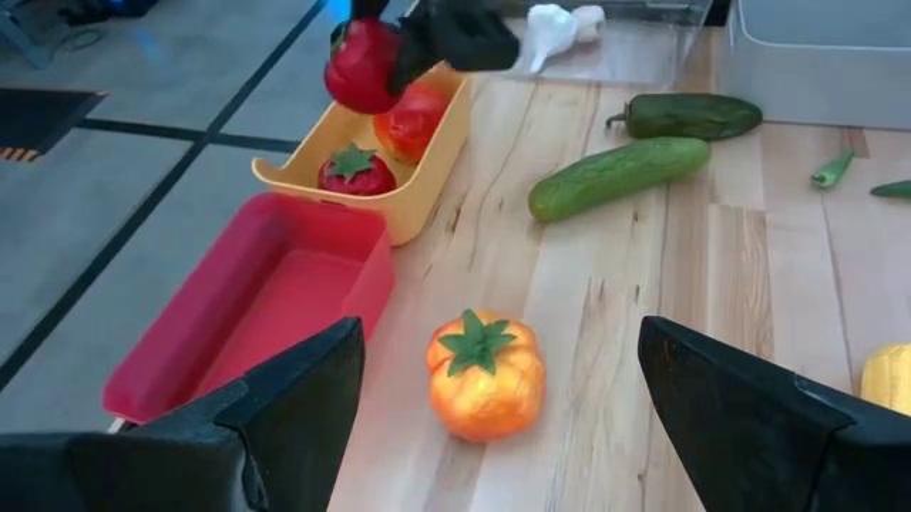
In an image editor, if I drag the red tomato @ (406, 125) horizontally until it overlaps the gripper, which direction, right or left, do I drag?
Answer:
Right.
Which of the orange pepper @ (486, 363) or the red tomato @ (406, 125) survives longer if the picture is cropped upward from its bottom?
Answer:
The red tomato.
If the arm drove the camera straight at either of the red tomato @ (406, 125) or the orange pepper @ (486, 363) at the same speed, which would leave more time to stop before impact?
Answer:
The red tomato.
